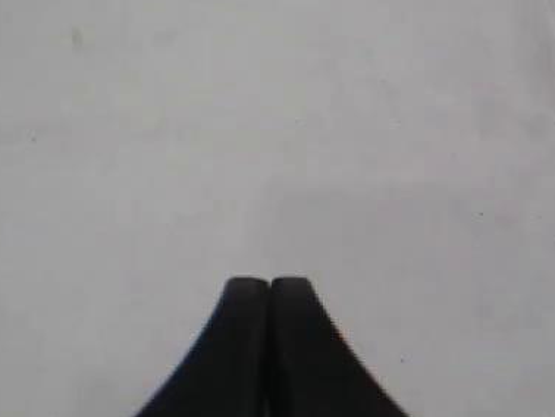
Q1. Would the spot at pixel (486,156) be more than 0.34m from the camera in this shot?
(A) No
(B) Yes
A1. A

Q2. Would the spot at pixel (336,347) be more than 0.2m from the camera in this shot?
(A) Yes
(B) No
A2. B

Q3. Would the spot at pixel (194,240) be more than 0.6m from the camera in this shot?
(A) Yes
(B) No
A3. B

Q4. Would the spot at pixel (458,276) be more than 0.1m from the camera in this shot?
(A) No
(B) Yes
A4. B

Q5. Would the spot at pixel (175,169) be more than 0.21m from the camera in this shot?
(A) No
(B) Yes
A5. B

Q6. Would the spot at pixel (38,398) be more than 0.38m from the camera in this shot?
(A) Yes
(B) No
A6. B

